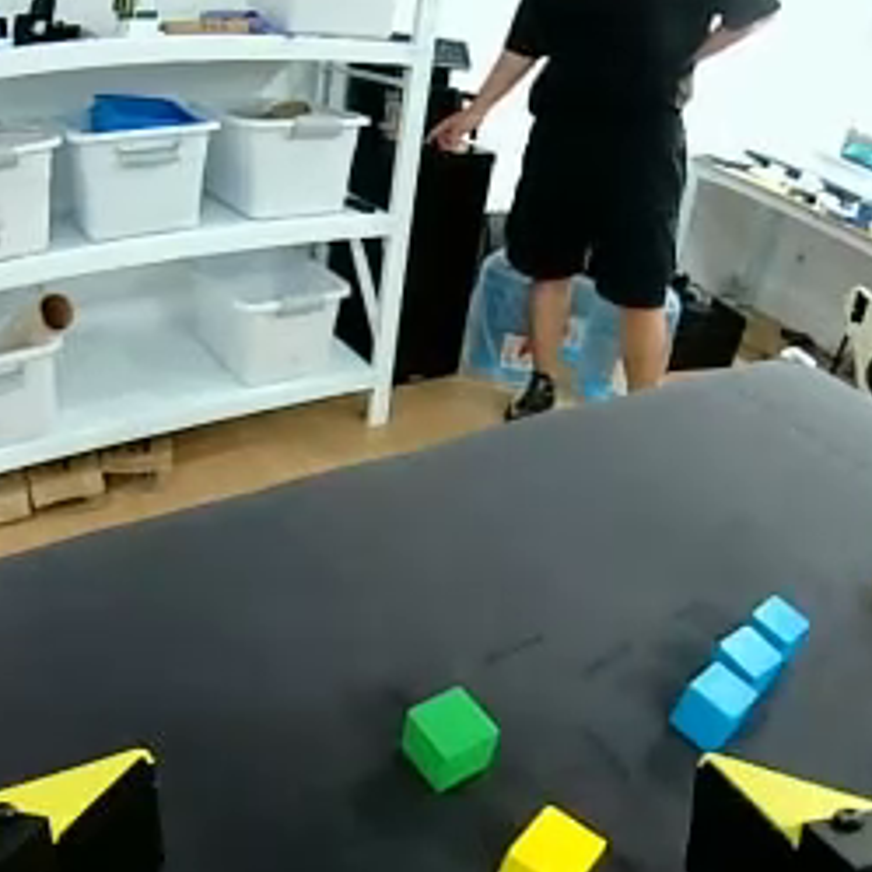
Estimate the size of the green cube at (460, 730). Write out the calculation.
Physical span ≈ 3.9 cm
Endpoints: (413, 762), (486, 713)
Apparent span = √((486 − 413)² + (762 − 713)²) = 88 px
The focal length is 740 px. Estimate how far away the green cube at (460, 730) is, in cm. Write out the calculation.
Distance = focal length × physical span ÷ apparent span = 740 × 3.9 ÷ 88 = 32.8 cm
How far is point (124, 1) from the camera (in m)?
1.13
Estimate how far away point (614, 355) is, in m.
2.07
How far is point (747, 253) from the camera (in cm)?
305.7
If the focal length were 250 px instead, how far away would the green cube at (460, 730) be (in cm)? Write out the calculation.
Distance = focal length × physical span ÷ apparent span = 250 × 3.9 ÷ 88 = 11.1 cm
